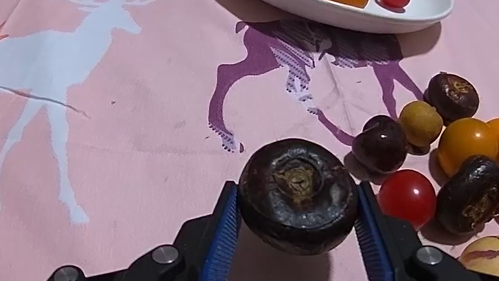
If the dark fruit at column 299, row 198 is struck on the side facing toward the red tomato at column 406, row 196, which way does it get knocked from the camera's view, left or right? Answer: Left
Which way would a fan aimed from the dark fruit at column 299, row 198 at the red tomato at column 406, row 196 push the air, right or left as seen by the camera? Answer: Right
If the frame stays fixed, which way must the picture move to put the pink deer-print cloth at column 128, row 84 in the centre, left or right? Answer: Right
